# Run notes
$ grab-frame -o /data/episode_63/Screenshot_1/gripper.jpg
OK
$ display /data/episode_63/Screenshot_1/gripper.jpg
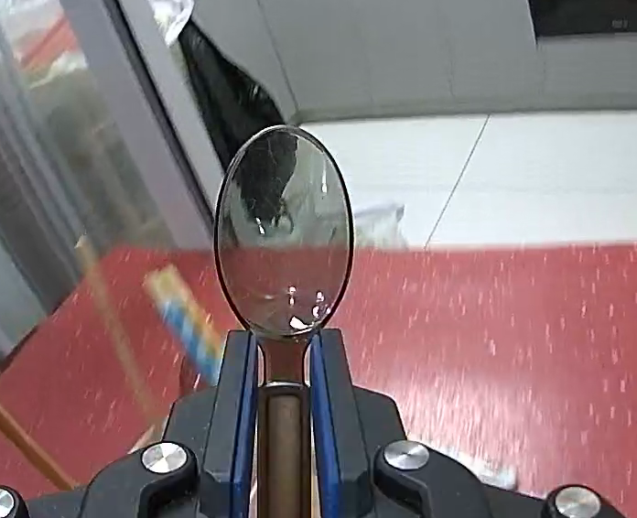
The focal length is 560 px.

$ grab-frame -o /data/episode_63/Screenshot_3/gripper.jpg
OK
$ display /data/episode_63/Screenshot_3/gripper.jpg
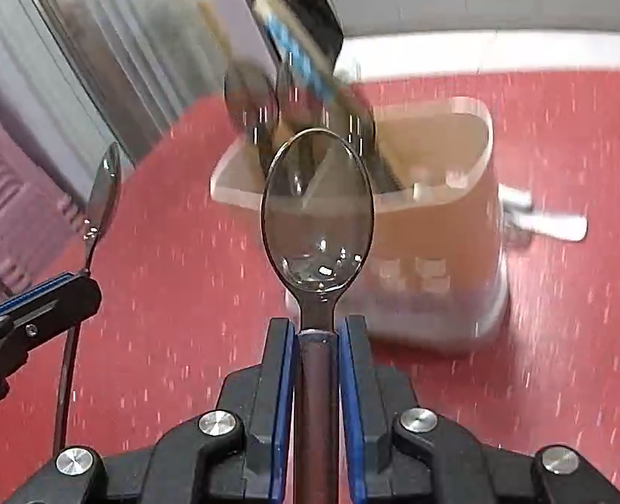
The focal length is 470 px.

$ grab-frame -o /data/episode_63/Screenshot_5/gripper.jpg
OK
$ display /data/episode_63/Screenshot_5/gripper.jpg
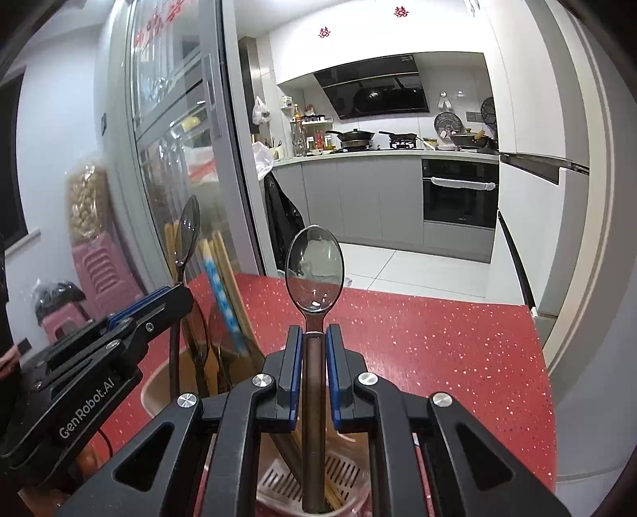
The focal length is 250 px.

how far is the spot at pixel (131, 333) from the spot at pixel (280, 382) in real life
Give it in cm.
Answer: Around 7.3 cm.
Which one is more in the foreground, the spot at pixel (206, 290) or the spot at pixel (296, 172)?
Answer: The spot at pixel (206, 290).
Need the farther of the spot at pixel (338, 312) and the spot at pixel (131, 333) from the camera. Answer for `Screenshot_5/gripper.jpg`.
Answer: The spot at pixel (338, 312).
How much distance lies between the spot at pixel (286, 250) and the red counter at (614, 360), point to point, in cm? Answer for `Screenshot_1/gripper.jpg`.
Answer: Around 33.5 cm.
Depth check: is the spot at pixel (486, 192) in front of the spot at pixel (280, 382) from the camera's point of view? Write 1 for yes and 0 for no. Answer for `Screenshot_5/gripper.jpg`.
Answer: 0
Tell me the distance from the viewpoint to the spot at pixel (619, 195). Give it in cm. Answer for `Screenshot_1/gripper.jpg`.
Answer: Around 137.1 cm.
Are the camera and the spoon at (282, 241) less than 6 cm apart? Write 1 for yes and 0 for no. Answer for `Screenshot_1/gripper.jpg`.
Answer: 0
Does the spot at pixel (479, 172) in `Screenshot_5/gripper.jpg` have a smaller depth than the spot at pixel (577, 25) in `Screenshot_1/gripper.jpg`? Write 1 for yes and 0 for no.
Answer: 1
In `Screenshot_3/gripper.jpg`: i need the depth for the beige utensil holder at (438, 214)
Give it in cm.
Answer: Around 20.2 cm.
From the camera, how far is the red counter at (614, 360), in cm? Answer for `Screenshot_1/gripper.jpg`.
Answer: Around 36.6 cm.
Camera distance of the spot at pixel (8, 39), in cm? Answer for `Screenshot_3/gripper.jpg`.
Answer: Around 92.1 cm.
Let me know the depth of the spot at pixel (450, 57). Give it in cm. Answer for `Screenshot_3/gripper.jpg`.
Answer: Around 173.1 cm.
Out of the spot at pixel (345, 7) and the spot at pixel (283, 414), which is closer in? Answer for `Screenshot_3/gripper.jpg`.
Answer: The spot at pixel (283, 414).
